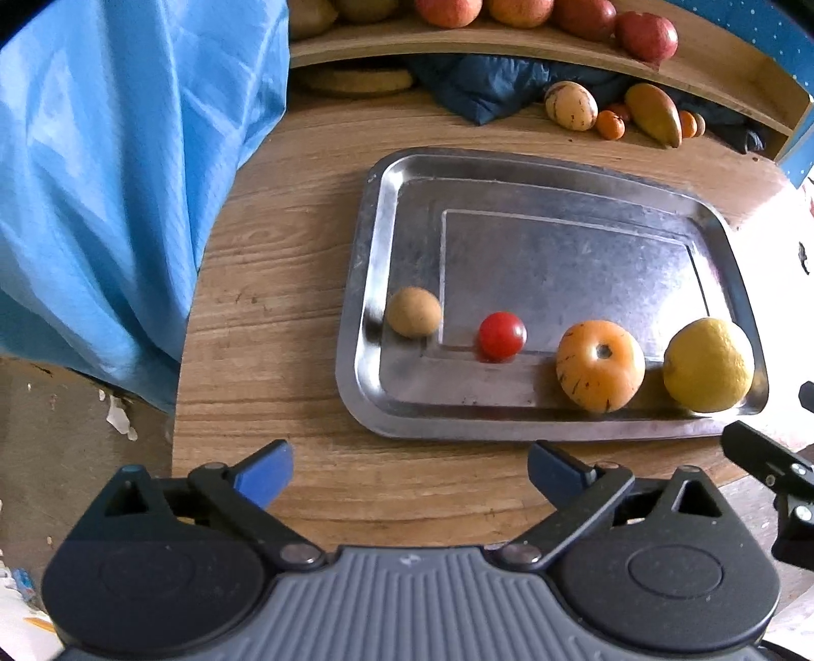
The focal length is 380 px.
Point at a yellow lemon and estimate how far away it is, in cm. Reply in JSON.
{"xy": [708, 364], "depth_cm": 15.5}
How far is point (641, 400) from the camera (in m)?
0.195
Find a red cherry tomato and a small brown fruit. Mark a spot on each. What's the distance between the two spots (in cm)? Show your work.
Red cherry tomato: pixel (501, 336), depth ≈ 19.8 cm
Small brown fruit: pixel (413, 318), depth ≈ 20.2 cm
Offset in the image plane ≈ 4.8 cm
Depth offset = 20.2 − 19.8 = 0.4 cm
Straight-line distance = √(offset in the image plane² + depth offset²) = √(4.8² + 0.4²) = 4.8 cm
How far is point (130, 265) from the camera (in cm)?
21.5
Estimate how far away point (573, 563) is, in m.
0.052
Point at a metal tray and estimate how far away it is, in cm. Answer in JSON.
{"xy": [534, 168], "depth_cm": 25.0}
